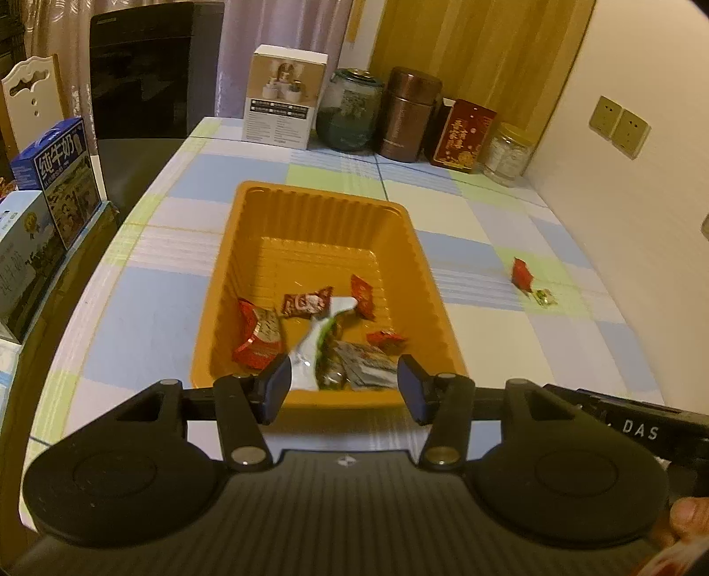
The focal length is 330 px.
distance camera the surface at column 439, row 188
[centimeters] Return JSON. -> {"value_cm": 63.1}
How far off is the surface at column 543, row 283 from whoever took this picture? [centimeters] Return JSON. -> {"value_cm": 48.5}
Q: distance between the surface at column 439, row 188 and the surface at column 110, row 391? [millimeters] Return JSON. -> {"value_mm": 635}
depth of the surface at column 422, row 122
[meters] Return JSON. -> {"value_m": 0.627}
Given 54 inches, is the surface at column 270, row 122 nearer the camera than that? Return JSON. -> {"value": true}
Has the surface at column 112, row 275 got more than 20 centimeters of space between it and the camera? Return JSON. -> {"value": true}
